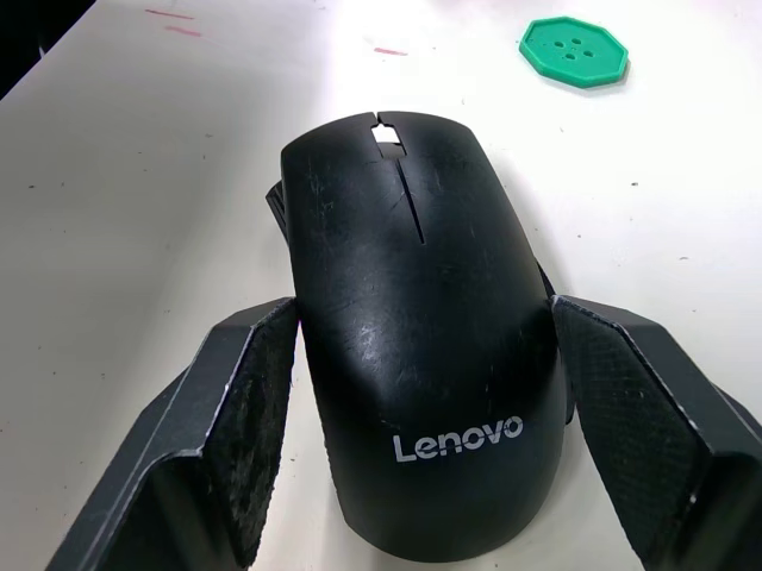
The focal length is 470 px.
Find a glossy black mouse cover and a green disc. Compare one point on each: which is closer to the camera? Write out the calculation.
Glossy black mouse cover: at (422, 300), depth ~ 10.1 cm
Green disc: at (569, 50), depth ~ 21.5 cm
Comparison: 10.1 < 21.5
Closer: glossy black mouse cover
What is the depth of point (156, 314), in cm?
13.9
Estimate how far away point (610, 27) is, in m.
0.246
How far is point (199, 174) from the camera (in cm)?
16.7
